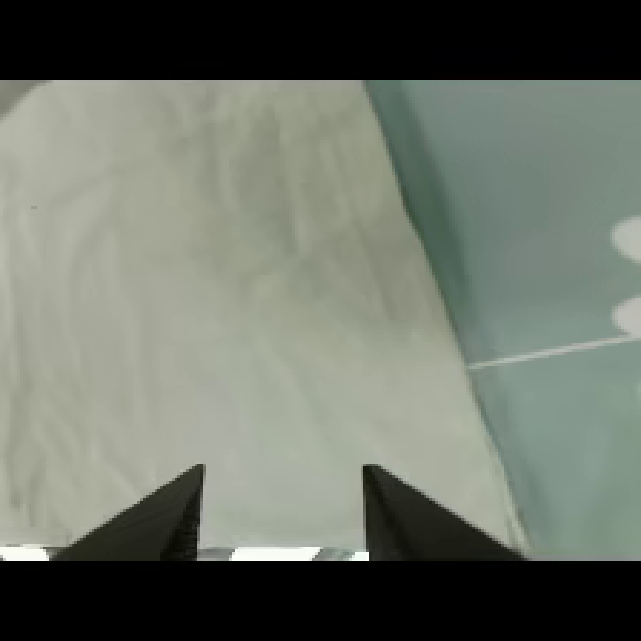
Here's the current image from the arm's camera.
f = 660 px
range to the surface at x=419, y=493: 17 centimetres.
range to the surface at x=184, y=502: 16 centimetres.
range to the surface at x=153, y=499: 16 centimetres.
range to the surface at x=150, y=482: 29 centimetres.
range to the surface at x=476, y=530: 15 centimetres.
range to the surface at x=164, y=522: 15 centimetres.
